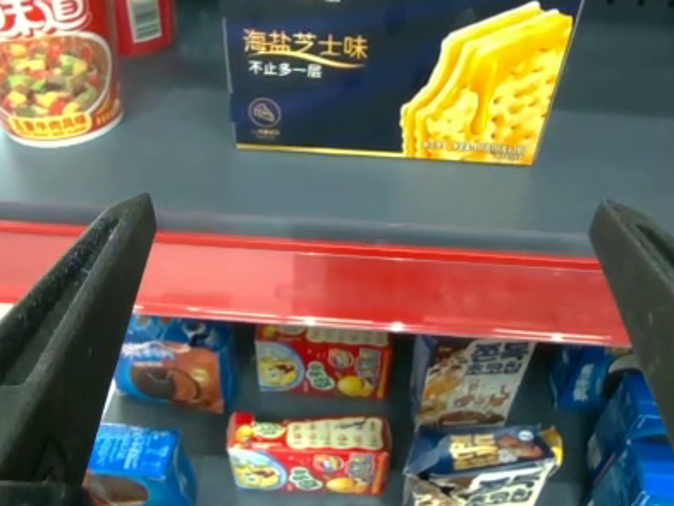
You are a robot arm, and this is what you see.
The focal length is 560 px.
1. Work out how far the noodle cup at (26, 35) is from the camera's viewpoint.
9.8 inches
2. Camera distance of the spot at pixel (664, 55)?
15.5 inches
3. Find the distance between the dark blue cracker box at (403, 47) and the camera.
9.7 inches
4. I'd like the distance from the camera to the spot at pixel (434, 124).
10.6 inches
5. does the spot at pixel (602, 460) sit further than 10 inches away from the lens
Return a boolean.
true
